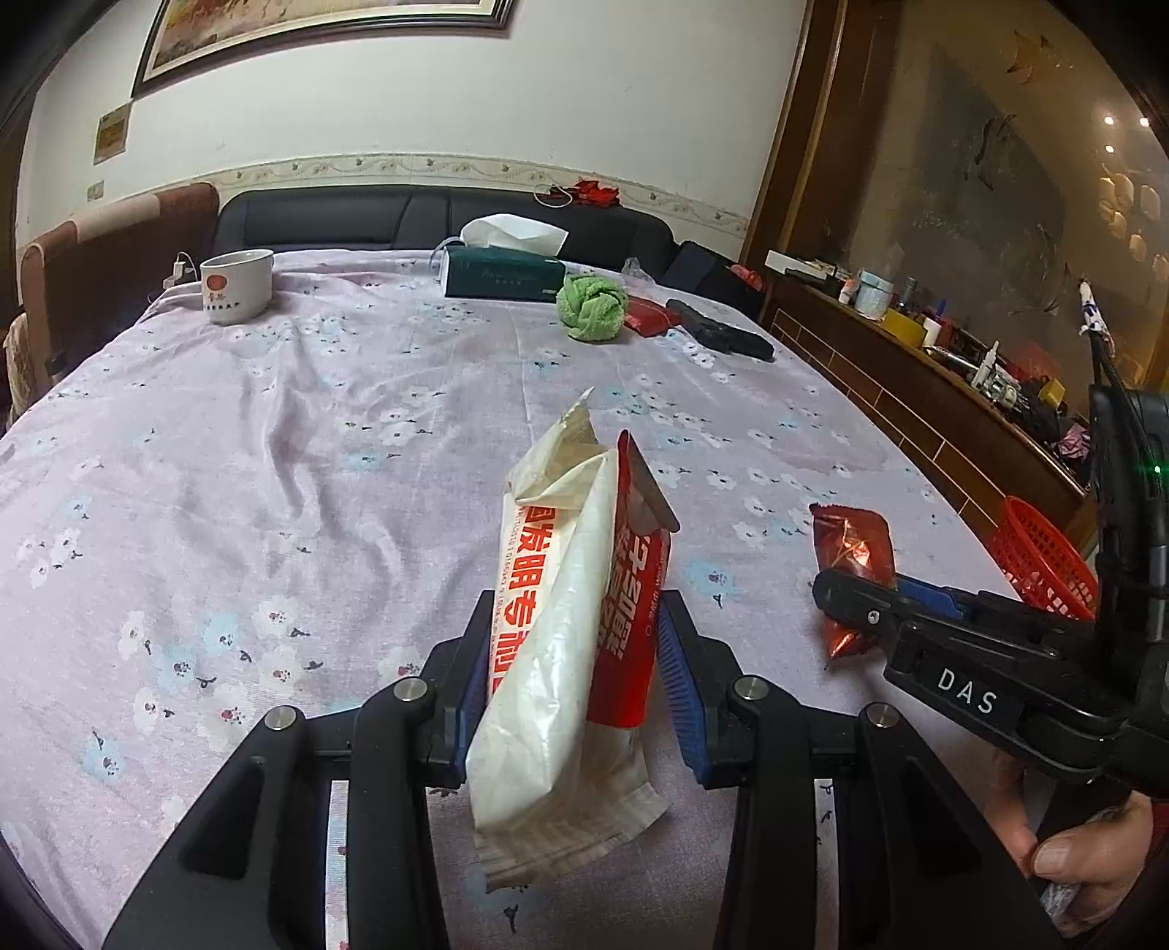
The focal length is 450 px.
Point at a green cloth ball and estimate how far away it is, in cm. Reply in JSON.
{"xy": [590, 305], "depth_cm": 42.4}
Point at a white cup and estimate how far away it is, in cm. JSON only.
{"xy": [237, 281], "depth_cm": 30.7}
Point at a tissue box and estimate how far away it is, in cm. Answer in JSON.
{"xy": [473, 272], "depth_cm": 46.8}
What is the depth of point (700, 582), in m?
0.20
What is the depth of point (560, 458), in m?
0.10
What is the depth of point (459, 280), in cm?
46.7
